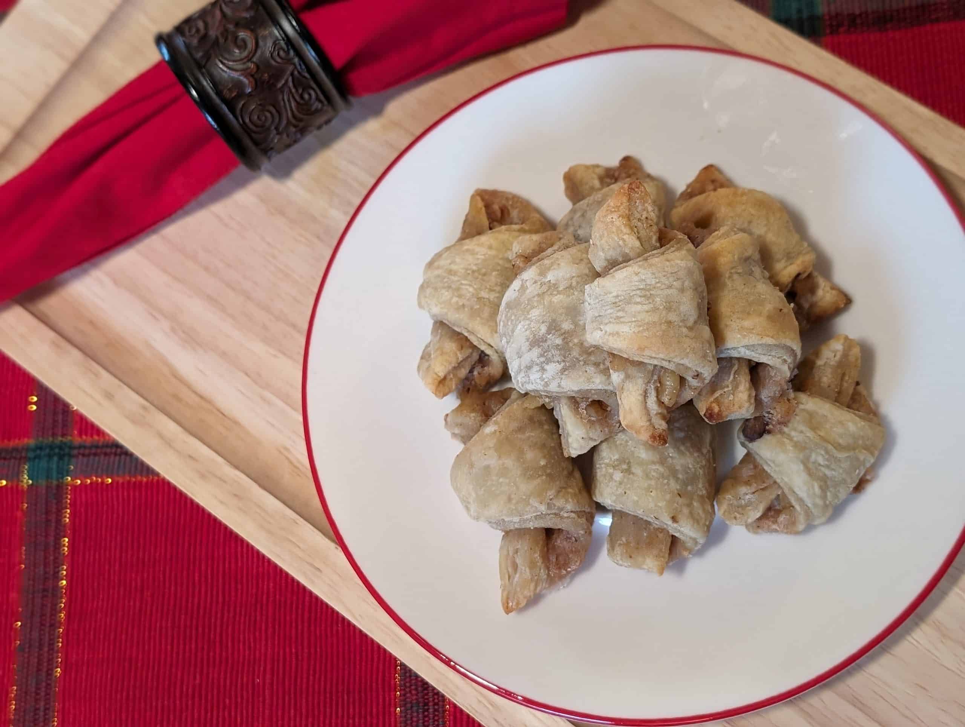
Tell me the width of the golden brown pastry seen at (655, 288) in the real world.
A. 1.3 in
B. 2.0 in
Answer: A. 1.3 in
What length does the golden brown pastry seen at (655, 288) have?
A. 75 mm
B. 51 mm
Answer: A. 75 mm
